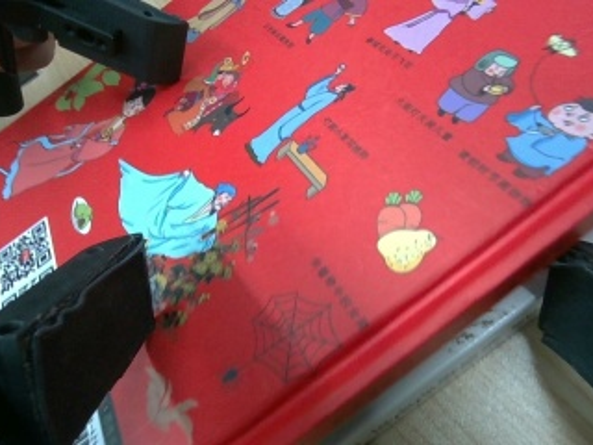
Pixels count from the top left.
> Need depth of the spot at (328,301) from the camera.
About 8.5 centimeters
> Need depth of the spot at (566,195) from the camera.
About 7.5 centimeters
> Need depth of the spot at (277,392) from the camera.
About 8.1 centimeters
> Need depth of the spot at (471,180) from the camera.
About 7.6 centimeters
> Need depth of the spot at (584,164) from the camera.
About 7.7 centimeters
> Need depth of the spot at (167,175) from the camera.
About 12.2 centimeters
